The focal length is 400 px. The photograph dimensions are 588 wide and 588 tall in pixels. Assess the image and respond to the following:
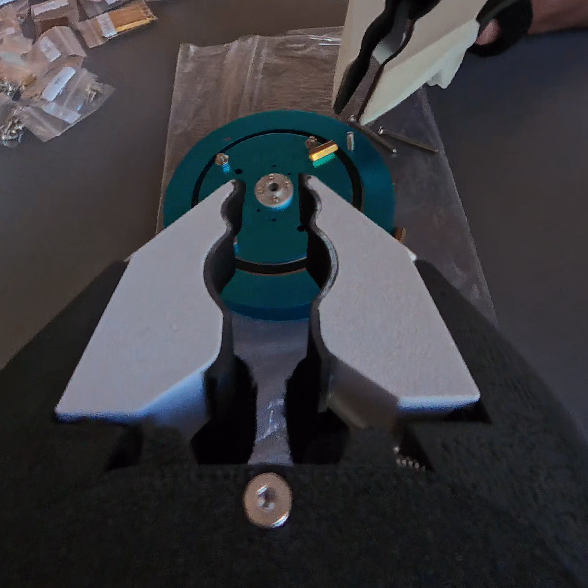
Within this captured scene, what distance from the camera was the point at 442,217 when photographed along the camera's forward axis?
221 millimetres

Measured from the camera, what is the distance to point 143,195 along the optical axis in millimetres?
238

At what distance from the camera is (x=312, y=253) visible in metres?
0.109

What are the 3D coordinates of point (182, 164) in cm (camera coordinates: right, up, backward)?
(-6.3, 7.5, -21.4)

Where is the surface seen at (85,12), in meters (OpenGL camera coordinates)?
(-0.183, 0.248, -0.302)

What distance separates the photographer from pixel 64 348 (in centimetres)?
7.5

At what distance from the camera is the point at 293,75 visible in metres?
0.263

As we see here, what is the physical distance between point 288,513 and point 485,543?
0.023 m

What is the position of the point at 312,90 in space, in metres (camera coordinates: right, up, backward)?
(0.012, 0.144, -0.257)

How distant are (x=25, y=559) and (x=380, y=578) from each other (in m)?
0.039

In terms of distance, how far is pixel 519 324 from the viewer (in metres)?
0.202

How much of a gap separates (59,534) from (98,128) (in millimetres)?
275

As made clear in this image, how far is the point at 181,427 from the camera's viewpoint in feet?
0.240

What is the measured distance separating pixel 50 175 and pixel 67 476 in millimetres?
251

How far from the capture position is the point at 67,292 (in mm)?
220

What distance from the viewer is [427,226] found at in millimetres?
220
